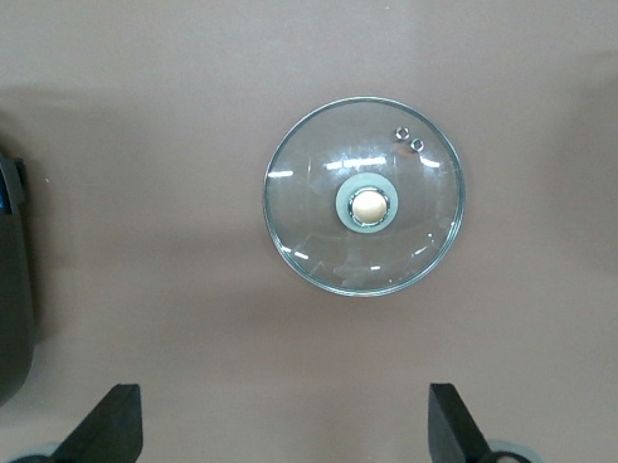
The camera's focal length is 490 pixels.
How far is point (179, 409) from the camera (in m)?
0.638
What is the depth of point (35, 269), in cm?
60.0
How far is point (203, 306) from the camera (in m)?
0.611
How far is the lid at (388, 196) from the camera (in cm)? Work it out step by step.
Physical size ~ 23.8 cm
Opposite edges: (264, 196), (463, 196)
Size in the image = 463 - 264 = 199 px
Distance = focal length * physical size / size in the image = 490 * 23.8 / 199 = 58.6 cm
